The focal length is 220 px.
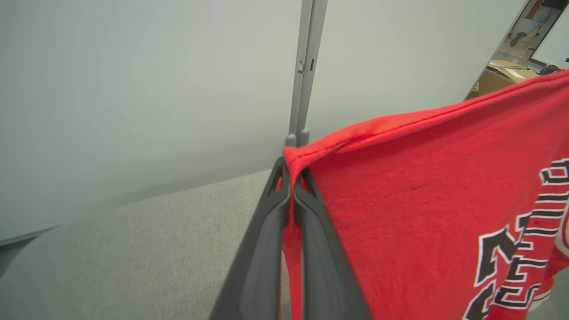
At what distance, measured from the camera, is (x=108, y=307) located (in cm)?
27.0

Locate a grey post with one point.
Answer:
(305, 66)

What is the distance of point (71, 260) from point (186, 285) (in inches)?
6.93

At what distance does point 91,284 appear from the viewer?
288 millimetres

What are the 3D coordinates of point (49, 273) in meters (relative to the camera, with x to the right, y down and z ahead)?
(-0.335, 0.172, 0.290)

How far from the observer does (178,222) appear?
362 millimetres

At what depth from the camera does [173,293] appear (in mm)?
286

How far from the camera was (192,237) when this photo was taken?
0.346m

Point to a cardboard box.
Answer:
(497, 78)

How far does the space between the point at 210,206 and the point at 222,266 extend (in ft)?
0.364

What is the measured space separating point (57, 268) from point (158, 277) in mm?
149

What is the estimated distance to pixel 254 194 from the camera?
422 mm

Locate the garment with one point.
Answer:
(422,186)

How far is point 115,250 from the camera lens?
321 mm

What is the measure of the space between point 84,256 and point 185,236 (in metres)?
0.141

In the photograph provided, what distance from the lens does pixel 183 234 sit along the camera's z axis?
1.145ft

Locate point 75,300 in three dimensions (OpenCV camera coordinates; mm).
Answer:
(-279, 198, 273)
